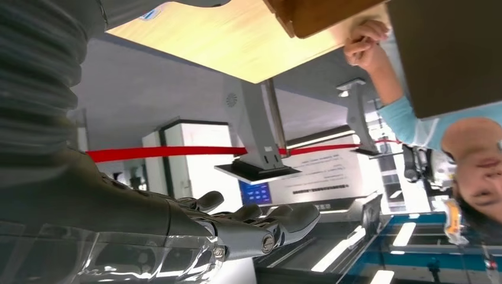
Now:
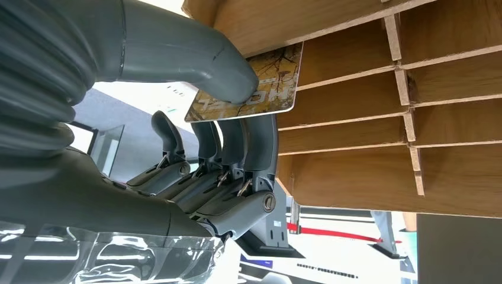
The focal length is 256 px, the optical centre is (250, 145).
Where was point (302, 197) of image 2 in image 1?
[301, 31]
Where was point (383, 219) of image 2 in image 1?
[358, 124]
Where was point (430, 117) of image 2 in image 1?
out of view
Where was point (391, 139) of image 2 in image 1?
out of view
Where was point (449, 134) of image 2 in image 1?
out of view
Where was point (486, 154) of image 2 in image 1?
out of view
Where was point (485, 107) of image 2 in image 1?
out of view
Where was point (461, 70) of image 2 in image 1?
out of view
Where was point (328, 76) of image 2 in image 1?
out of view
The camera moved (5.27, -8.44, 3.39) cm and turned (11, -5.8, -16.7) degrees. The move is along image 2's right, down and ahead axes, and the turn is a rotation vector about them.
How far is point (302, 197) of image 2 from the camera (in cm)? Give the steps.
Match in image 1: (301, 31)
Lens distortion: small
Corrected for the turn = (301, 31) rotated by (-11, 5.8, 16.7) degrees = (348, 105)
Disparity in y = 105 - 197 = -92 px
Pixels from centre = 105 - 145 = -40 px
Depth = (focal length * move down - pixels from centre * move ahead) / disparity = (256 * (-8.44) - (-40) * 3.39) / (-92) = (-2160.64 - (-135.6)) / (-92) = -2025.04 / (-92) = 22.0 cm
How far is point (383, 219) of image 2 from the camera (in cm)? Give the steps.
Match in image 1: (358, 124)
Lens distortion: small
Corrected for the turn = (358, 124) rotated by (-11, 5.8, 16.7) degrees = (386, 211)
Disparity in y = 211 - 219 = -8 px, too small to triangulate
Depth ≈ 309.7 cm
